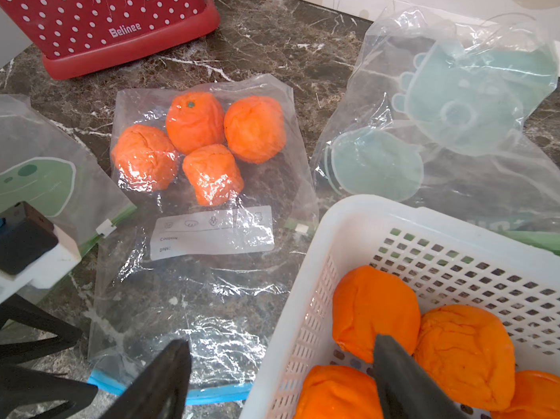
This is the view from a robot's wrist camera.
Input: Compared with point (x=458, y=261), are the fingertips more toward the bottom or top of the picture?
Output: Bottom
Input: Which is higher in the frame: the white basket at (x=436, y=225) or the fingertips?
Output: The white basket at (x=436, y=225)
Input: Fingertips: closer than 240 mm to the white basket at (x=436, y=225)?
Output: Yes
